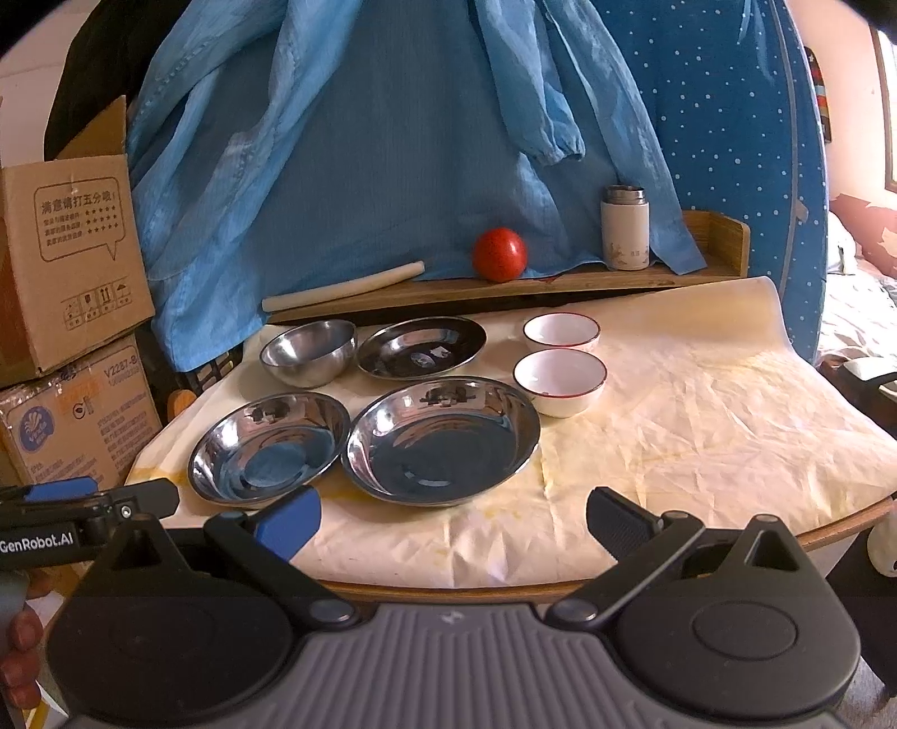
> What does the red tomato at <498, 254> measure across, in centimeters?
about 6.9 centimeters
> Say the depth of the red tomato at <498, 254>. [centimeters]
about 48.8 centimeters
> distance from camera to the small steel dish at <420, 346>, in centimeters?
about 53.2 centimeters
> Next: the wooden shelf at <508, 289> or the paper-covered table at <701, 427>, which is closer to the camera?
the paper-covered table
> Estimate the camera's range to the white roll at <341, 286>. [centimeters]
about 54.2 centimeters
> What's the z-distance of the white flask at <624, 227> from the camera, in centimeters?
about 47.1 centimeters
